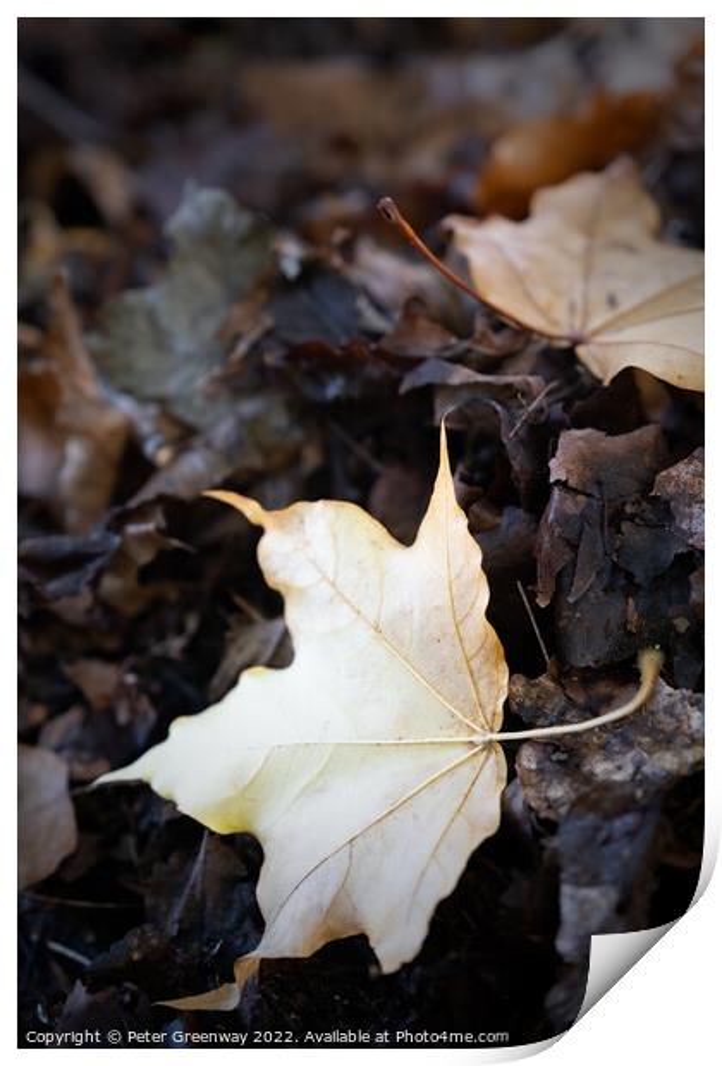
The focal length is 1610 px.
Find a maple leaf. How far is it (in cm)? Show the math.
Location: (356, 729)
Endpoints: (227, 1008), (444, 430)
Apparent size = √((444 − 227)² + (1008 − 430)²) = 617 px
Physical size ≈ 11.0 cm
Distance = focal length × physical size / apparent size = 1610 × 11.0 / 617 = 28.7 cm
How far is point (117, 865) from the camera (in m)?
0.331
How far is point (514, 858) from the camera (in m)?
0.305
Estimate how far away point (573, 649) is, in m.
0.285
